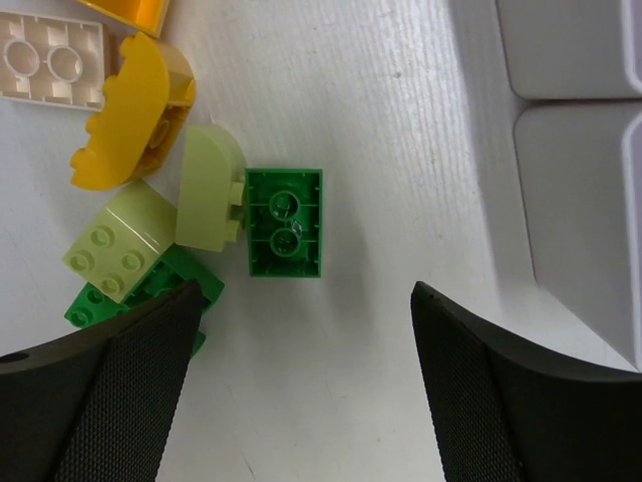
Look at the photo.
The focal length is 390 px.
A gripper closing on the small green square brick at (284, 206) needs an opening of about 1.2 inches.
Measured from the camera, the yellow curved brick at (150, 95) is 5.6 inches away.
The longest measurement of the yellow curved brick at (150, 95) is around 2.3 inches.
